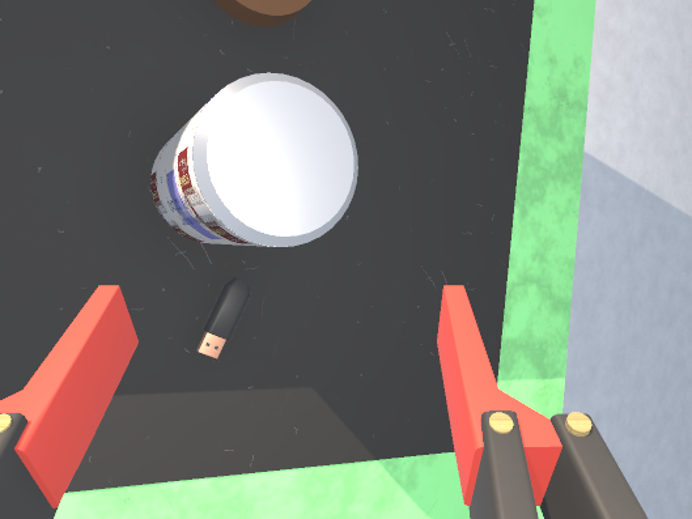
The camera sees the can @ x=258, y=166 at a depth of 192 mm.
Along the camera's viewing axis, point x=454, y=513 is 399 mm out.
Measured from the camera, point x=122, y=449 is 290 mm away.
